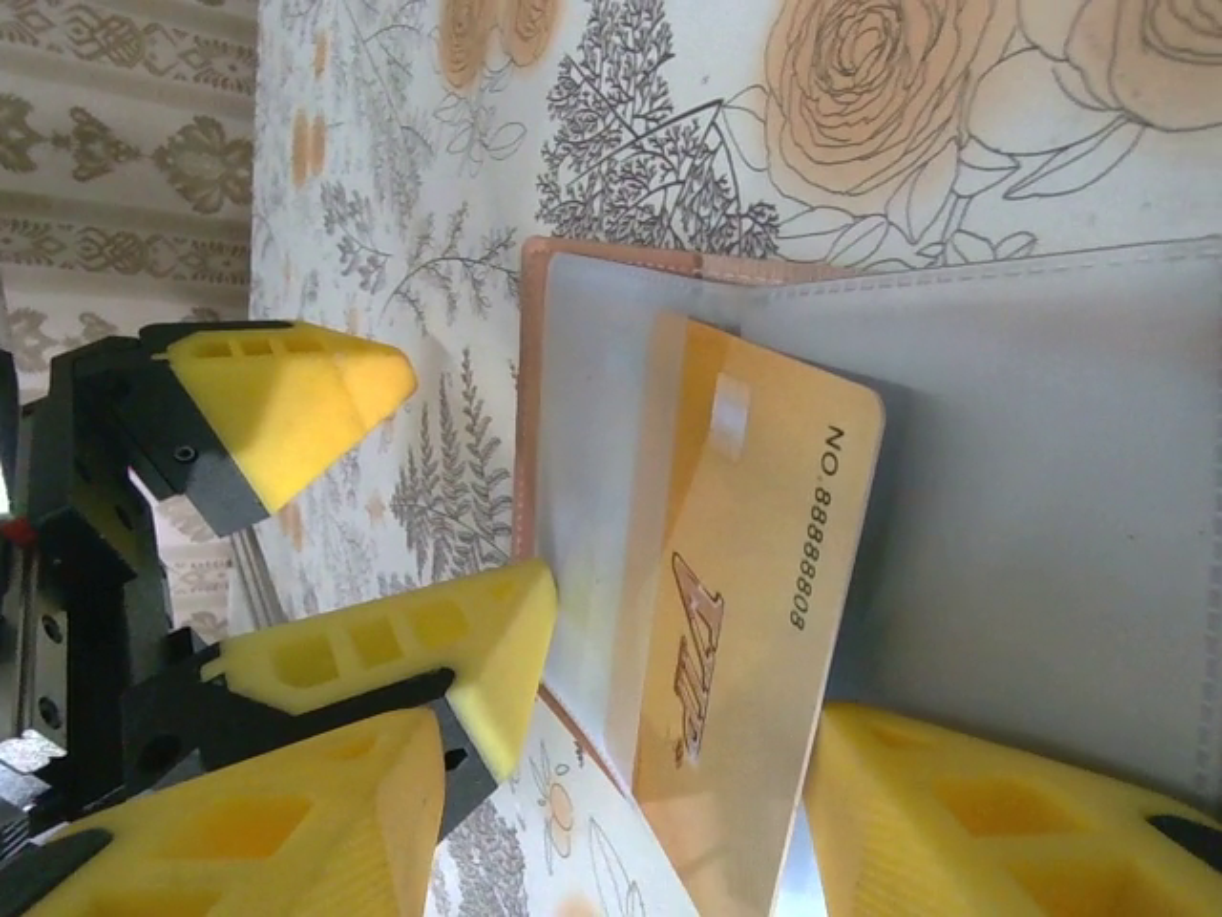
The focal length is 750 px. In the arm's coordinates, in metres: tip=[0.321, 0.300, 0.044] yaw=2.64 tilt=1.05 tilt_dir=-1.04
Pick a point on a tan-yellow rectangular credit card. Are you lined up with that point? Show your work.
Tan-yellow rectangular credit card: pixel (764, 612)
Going straight down, the gripper lands at: (734, 714)
Offset right in the image ≈ 0.007 m
Offset up in the image ≈ 0.015 m
Image right, in the arm's axes = (cos(yaw), sin(yaw)) = (cos(2.64), sin(2.64)) = (-0.877, 0.481)
Image up, in the arm's axes = (-sin(yaw), cos(yaw)) = (-0.481, -0.877)
Move = offset right × image right + offset up × image up = 0.007 × (-0.877, 0.481) + 0.015 × (-0.481, -0.877) = (-0.013, -0.010) m
Target = tip + move = (0.321, 0.300) + (-0.013, -0.010) = (0.308, 0.290) m
Distance to move = √((-0.013)² + (-0.010)²) = 0.016 m
Lined up (within 0.02 m)? 0.016 < 0.02, so yes
